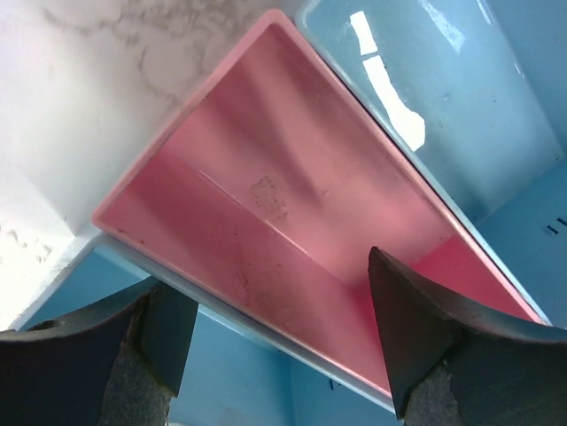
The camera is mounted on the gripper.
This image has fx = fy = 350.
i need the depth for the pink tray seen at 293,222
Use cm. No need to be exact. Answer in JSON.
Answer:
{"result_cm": 18}
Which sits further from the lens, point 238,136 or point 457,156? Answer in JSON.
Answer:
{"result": "point 457,156"}
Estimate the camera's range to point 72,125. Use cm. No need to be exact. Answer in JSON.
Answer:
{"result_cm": 15}
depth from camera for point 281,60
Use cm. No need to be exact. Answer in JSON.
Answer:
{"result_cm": 14}
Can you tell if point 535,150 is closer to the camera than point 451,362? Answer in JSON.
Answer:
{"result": false}
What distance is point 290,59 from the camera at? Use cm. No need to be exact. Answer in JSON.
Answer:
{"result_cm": 14}
